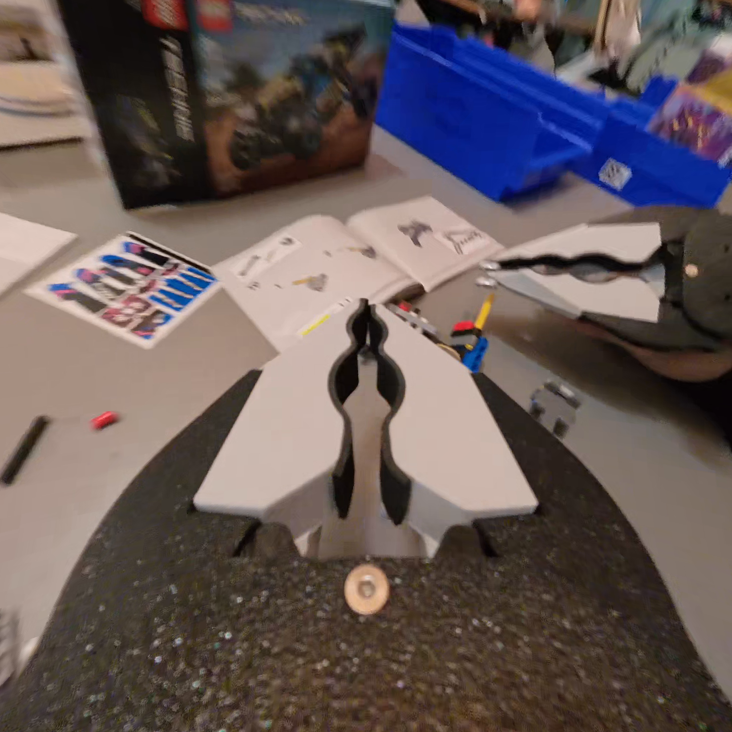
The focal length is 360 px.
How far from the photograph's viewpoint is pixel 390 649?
4.7 centimetres

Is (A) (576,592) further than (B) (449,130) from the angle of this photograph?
No

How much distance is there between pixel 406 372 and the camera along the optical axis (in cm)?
9.7

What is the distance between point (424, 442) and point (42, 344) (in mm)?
224

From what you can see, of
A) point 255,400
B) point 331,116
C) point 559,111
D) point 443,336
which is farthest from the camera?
point 559,111

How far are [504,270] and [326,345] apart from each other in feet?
0.588

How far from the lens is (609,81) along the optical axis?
3.055 metres

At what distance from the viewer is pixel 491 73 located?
1.695ft

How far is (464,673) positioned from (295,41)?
358 millimetres

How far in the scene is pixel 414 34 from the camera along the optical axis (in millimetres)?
481

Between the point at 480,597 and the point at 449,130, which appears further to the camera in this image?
the point at 449,130

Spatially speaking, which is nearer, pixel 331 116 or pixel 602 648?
pixel 602 648

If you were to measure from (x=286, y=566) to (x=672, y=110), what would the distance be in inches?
32.70

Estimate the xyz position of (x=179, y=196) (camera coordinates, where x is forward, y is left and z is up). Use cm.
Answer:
(28.1, 15.0, 13.7)

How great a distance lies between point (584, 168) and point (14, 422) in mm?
808

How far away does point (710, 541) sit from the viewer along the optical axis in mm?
212

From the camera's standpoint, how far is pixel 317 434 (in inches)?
3.14

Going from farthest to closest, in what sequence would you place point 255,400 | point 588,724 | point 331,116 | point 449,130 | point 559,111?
point 559,111 → point 449,130 → point 331,116 → point 255,400 → point 588,724

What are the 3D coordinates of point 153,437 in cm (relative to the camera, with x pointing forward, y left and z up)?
(18.1, 10.5, -3.4)

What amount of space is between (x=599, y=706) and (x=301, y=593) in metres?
0.037

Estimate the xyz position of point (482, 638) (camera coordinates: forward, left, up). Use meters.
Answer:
(0.048, -0.015, -0.034)

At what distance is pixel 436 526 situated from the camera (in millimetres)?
71

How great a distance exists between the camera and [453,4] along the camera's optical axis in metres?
2.347
